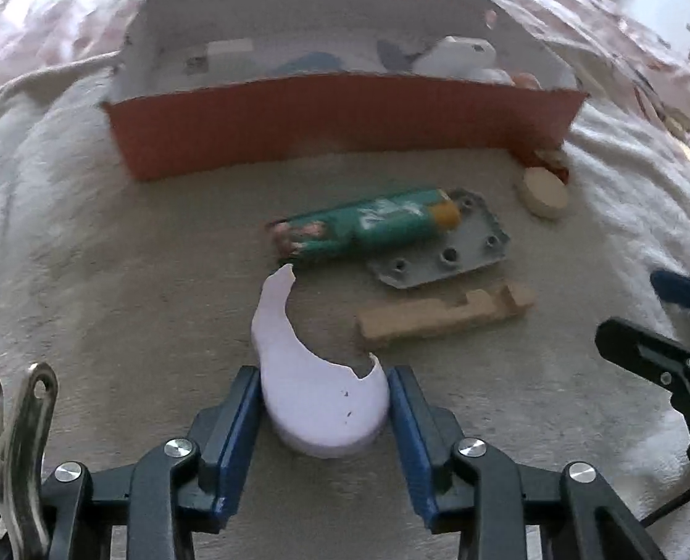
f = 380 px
Q1. Give me the range from the camera to the spot at pixel 273,149.
Options: 5.7 cm | 10.0 cm | 31.1 cm | 17.6 cm
A1. 17.6 cm

Q2. If you stretched a string from the spot at pixel 273,149 straight to the spot at pixel 403,156, how long would it be?
Options: 7.0 cm | 11.2 cm | 17.8 cm | 4.4 cm
A2. 7.0 cm

Q3. I need to know which is nearer the camera, the spot at pixel 163,107 or the spot at pixel 403,156.
Options: the spot at pixel 163,107 | the spot at pixel 403,156
A3. the spot at pixel 163,107

Q4. Depth comparison between the spot at pixel 526,454 and the spot at pixel 317,66: which is farther?
Options: the spot at pixel 317,66 | the spot at pixel 526,454
A4. the spot at pixel 317,66

Q5. The spot at pixel 413,293 vs the spot at pixel 196,507: is the first one nearer the camera?
Options: No | Yes
A5. No

Q6. How far is the spot at pixel 526,454 located from the spot at pixel 163,107?
Options: 20.5 cm | 11.2 cm
A6. 20.5 cm

